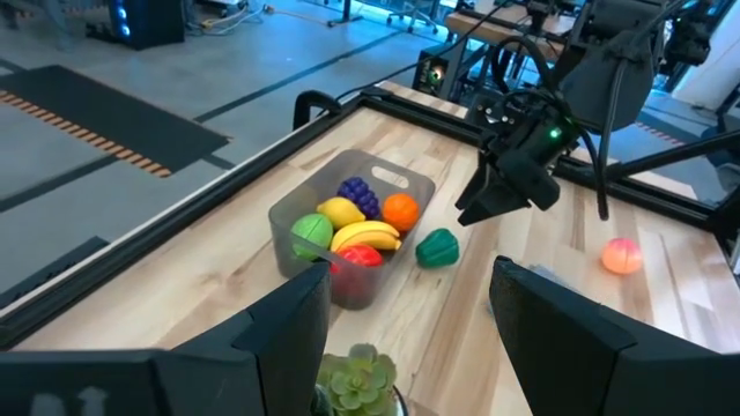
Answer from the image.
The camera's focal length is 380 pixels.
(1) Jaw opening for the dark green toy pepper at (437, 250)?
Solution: ~5.3 centimeters
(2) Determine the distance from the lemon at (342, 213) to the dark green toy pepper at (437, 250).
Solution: ~12.9 centimeters
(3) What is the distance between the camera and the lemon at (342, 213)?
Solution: ~48.3 centimeters
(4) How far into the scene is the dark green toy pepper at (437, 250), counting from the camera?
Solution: ~46.7 centimeters
